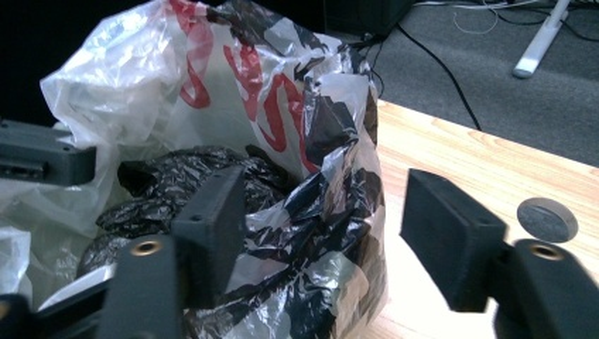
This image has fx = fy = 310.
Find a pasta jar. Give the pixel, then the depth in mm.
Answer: I don't see any pasta jar in this image.
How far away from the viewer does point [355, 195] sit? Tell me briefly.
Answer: The range from the camera to point [355, 195] is 147 mm.
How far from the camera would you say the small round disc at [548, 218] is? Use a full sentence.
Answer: Seen from the camera, the small round disc at [548, 218] lies at a depth of 302 mm.
